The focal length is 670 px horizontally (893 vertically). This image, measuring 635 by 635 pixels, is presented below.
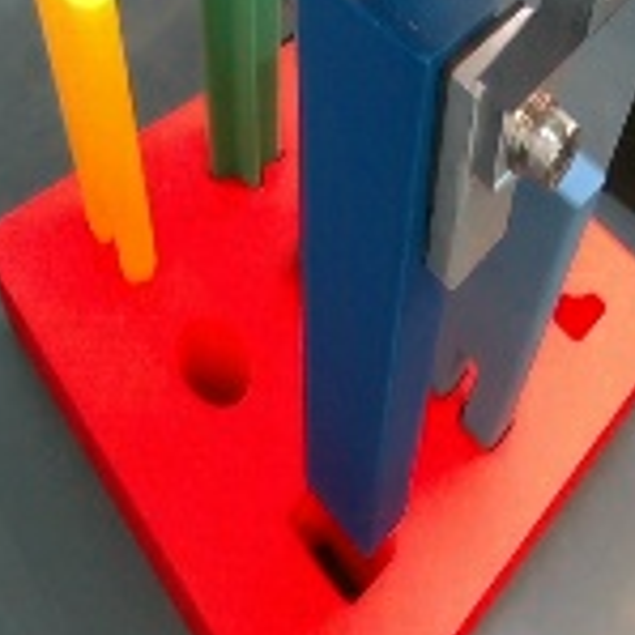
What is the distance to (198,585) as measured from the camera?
0.759ft

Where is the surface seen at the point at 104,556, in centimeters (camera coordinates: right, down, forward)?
(-8.9, 7.5, 28.6)

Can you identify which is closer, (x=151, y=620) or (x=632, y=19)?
(x=151, y=620)

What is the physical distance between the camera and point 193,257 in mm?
302

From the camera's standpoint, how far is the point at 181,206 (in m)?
0.316

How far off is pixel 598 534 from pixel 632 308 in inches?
3.13

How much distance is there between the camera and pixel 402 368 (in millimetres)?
160

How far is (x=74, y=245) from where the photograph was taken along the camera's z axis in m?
0.301

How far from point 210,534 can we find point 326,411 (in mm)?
74

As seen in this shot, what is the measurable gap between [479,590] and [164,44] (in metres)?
0.297

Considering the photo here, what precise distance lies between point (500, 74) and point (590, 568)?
0.236 m

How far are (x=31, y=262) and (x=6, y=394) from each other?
5.6cm

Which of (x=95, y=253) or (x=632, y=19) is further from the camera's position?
(x=632, y=19)

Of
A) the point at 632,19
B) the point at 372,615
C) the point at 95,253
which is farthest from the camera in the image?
the point at 632,19

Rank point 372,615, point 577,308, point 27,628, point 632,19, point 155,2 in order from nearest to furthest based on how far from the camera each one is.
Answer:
1. point 372,615
2. point 27,628
3. point 577,308
4. point 155,2
5. point 632,19

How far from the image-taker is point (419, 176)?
0.395ft

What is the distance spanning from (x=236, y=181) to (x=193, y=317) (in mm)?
65

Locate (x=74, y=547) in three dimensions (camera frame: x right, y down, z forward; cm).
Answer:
(-10.2, 7.3, 28.7)

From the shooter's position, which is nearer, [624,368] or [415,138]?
[415,138]

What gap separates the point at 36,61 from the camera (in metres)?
0.359

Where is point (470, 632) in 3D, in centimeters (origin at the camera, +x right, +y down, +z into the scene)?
(6.3, 9.6, 26.8)

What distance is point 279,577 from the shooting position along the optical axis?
233mm

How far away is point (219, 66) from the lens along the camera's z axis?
28.9 cm
